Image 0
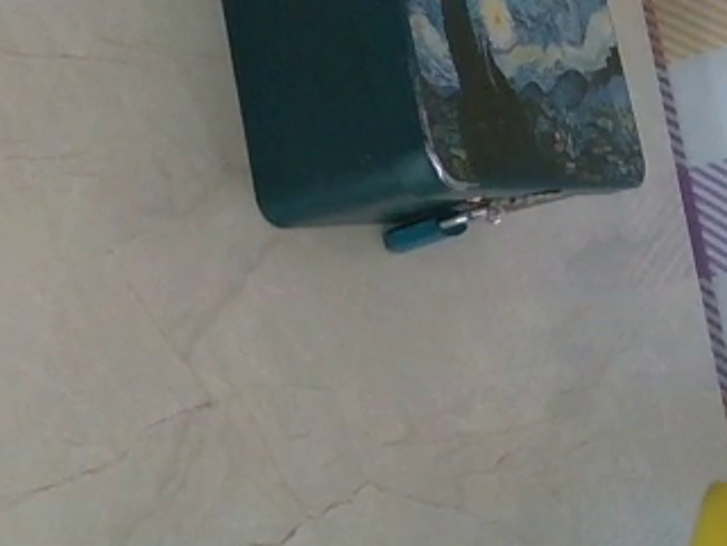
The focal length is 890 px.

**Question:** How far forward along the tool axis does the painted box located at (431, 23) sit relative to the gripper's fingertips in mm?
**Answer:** Approximately 206 millimetres

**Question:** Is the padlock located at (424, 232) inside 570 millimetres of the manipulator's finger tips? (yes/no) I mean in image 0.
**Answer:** Yes

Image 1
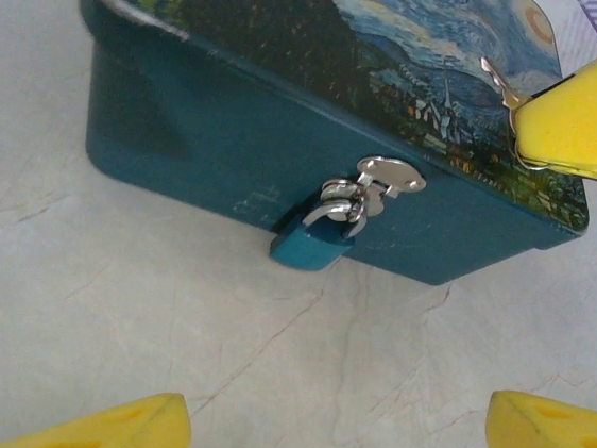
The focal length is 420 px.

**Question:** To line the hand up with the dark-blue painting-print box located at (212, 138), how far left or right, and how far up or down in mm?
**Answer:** Left by 36 millimetres / up by 50 millimetres

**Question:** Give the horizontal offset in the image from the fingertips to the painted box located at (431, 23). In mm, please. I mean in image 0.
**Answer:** Right by 61 millimetres

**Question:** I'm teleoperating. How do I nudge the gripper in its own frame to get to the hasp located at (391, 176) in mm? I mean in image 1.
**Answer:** Right by 17 millimetres / up by 39 millimetres / forward by 56 millimetres

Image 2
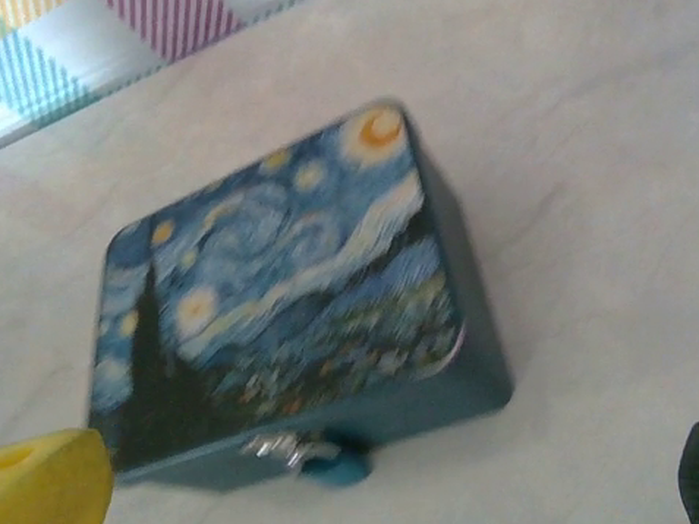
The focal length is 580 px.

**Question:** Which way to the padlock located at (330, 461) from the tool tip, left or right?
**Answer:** Left

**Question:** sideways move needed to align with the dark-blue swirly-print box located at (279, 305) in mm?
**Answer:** Left by 45 millimetres

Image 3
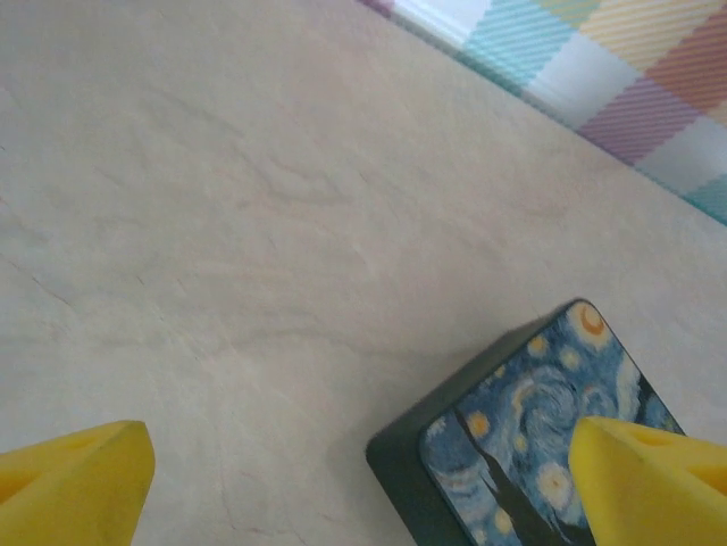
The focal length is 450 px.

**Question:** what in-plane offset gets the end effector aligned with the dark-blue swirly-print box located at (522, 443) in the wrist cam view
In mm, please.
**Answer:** Right by 90 millimetres / down by 117 millimetres

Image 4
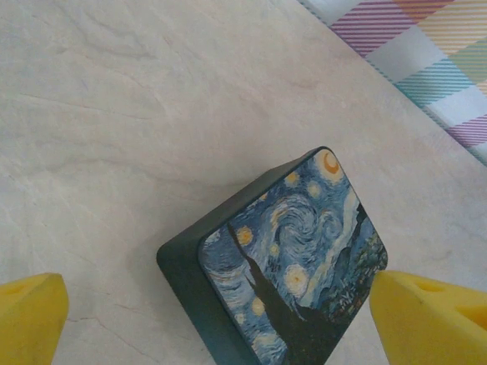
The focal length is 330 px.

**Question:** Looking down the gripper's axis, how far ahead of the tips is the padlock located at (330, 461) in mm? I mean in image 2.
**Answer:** Approximately 108 millimetres

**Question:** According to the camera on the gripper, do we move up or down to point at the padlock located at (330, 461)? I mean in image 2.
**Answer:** Down

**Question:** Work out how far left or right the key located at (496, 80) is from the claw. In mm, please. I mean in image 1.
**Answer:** Right by 58 millimetres

